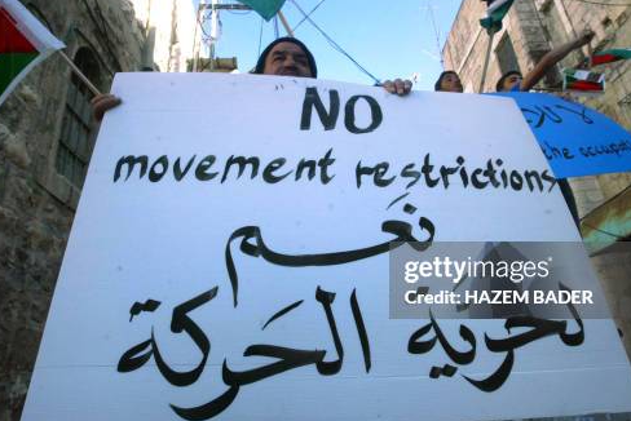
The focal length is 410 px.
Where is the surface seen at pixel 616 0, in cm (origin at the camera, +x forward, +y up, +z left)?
(682, 361, -516)

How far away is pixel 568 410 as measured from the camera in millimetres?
1210

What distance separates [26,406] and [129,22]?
17.4 ft

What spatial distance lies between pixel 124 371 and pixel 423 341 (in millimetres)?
865

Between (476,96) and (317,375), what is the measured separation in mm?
1399

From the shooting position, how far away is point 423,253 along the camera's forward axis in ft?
4.67

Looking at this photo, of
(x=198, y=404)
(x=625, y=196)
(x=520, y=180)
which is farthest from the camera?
(x=625, y=196)

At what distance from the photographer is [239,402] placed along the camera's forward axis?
1147mm

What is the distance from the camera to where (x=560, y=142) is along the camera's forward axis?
2522 millimetres

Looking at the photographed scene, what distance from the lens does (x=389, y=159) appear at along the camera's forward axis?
1.60m

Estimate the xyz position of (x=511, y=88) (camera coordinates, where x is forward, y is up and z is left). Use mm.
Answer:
(3619, 1101, -1763)

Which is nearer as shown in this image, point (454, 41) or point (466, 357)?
point (466, 357)

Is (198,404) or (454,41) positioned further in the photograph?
(454,41)

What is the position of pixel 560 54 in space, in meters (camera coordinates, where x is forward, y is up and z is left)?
(2.61, 1.02, -1.60)

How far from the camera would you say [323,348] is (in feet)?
4.06

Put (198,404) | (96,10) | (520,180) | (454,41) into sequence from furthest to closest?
1. (454,41)
2. (96,10)
3. (520,180)
4. (198,404)

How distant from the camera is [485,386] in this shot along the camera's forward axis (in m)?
1.22

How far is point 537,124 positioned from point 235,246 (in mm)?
2168

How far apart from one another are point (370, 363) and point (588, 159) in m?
2.13

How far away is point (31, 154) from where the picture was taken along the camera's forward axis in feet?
9.94

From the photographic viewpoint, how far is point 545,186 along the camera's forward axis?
1610 mm

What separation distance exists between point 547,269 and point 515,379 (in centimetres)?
42

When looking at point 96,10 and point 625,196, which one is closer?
point 96,10
